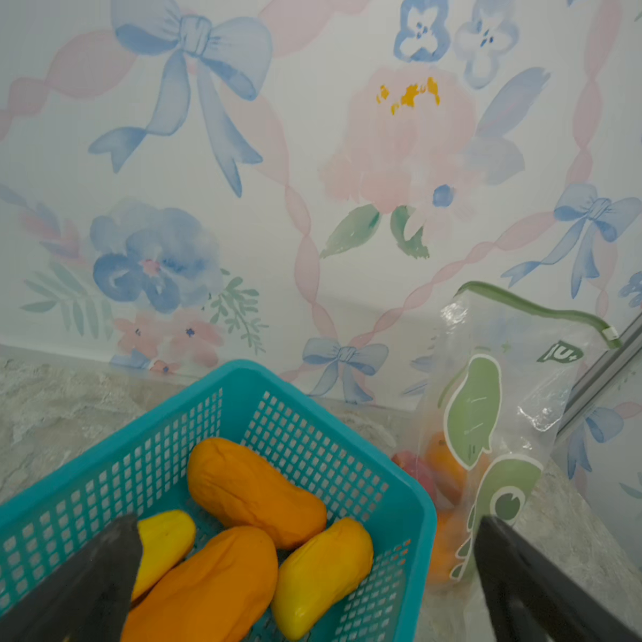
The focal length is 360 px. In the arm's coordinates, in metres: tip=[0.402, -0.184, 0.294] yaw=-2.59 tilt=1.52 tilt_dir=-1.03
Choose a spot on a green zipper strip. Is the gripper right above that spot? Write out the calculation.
Green zipper strip: at (486, 290)
Going straight down, the gripper lands: below the picture
Error right in the picture ~ 0.174 m
Error up in the picture ~ 0.254 m
Picture right, in the arm's axes = (cos(yaw), sin(yaw)) = (cos(-2.59), sin(-2.59)) = (-0.852, -0.524)
Picture up, in the arm's axes = (-sin(yaw), cos(yaw)) = (0.524, -0.852)
Move = error right * picture right + error up * picture up = 0.174 * (-0.852, -0.524) + 0.254 * (0.524, -0.852) = (-0.015, -0.308) m
Goal = tip + move = (0.402, -0.184) + (-0.015, -0.308) = (0.387, -0.492) m
Length of the move = sqrt((-0.015)**2 + (-0.308)**2) = 0.308 m
Lined up (within 0.02 m)? 0.308 >= 0.02, so no
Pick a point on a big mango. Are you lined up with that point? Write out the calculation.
Big mango: at (240, 489)
Going straight down, the gripper lands: below the picture
Error right in the picture ~ 0.010 m
Error up in the picture ~ 0.170 m
Picture right, in the arm's axes = (cos(yaw), sin(yaw)) = (cos(-2.59), sin(-2.59)) = (-0.852, -0.524)
Picture up, in the arm's axes = (-sin(yaw), cos(yaw)) = (0.524, -0.852)
Move = error right * picture right + error up * picture up = 0.010 * (-0.852, -0.524) + 0.170 * (0.524, -0.852) = (0.081, -0.150) m
Goal = tip + move = (0.402, -0.184) + (0.081, -0.150) = (0.483, -0.334) m
Length of the move = sqrt(0.081**2 + (-0.150)**2) = 0.170 m
Lined up (within 0.02 m)? 0.170 >= 0.02, so no
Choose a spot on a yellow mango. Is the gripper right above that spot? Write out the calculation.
Yellow mango: at (326, 569)
Going straight down, the gripper lands: below the picture
Error right in the picture ~ 0.100 m
Error up in the picture ~ 0.122 m
Picture right, in the arm's axes = (cos(yaw), sin(yaw)) = (cos(-2.59), sin(-2.59)) = (-0.852, -0.524)
Picture up, in the arm's axes = (-sin(yaw), cos(yaw)) = (0.524, -0.852)
Move = error right * picture right + error up * picture up = 0.100 * (-0.852, -0.524) + 0.122 * (0.524, -0.852) = (-0.021, -0.156) m
Goal = tip + move = (0.402, -0.184) + (-0.021, -0.156) = (0.381, -0.340) m
Length of the move = sqrt((-0.021)**2 + (-0.156)**2) = 0.157 m
Lined up (within 0.02 m)? 0.157 >= 0.02, so no
